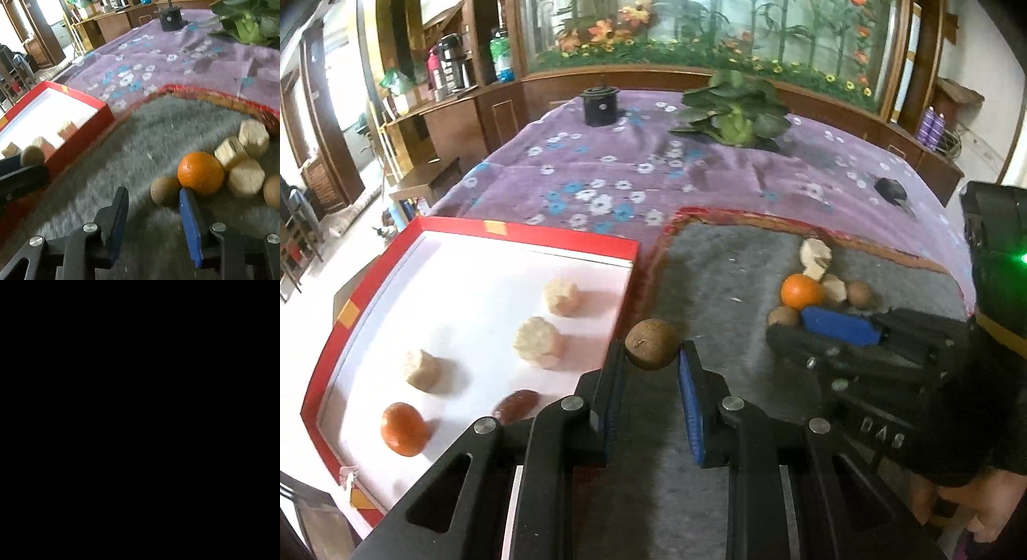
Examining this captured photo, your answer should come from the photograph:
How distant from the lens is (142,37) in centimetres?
43.2

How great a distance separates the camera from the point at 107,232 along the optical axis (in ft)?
0.24

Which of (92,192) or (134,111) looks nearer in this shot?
(92,192)

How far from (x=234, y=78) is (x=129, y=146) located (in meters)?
0.16

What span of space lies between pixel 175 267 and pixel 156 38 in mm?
445

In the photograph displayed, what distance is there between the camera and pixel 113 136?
7.73 inches

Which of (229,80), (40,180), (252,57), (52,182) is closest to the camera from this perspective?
(40,180)

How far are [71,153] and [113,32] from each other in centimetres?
161.9

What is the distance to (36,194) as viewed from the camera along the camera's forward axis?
0.17 meters

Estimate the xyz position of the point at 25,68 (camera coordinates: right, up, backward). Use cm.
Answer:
(-213.2, 131.6, -273.9)

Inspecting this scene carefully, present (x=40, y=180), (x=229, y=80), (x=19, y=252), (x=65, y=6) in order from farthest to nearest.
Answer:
(x=65, y=6) → (x=229, y=80) → (x=40, y=180) → (x=19, y=252)

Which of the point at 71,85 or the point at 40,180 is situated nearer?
the point at 40,180

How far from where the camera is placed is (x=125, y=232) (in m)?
0.12

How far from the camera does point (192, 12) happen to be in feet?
1.61

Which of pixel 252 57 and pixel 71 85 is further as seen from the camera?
pixel 71 85

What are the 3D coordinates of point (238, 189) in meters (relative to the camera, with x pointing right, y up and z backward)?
(0.067, -0.034, -0.109)

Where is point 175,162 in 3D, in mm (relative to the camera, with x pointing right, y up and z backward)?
(29, -18, -149)

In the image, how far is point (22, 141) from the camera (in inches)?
10.32

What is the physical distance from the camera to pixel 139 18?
1.25m

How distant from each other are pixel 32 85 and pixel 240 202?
3.75 metres

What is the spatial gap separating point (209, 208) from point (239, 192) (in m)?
0.03

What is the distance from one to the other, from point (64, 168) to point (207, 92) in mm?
176

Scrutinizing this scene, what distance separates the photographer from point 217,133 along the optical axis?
6.01 inches
